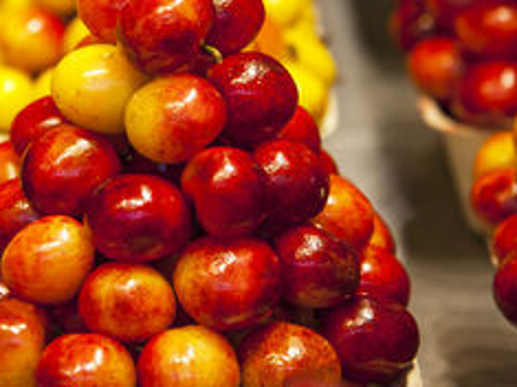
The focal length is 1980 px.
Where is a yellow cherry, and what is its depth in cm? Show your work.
Position in the image: (95, 86)
Edges: (78, 124), (115, 47)
Size in pixels = sqrt((115 - 78)^2 + (124 - 47)^2) = 85 px
Physical size ≈ 2.1 cm
Distance = focal length * physical size / size in pixels = 1980 * 2.1 / 85 = 48.9 cm
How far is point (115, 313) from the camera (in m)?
0.477
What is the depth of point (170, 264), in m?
0.489
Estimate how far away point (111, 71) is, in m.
0.485
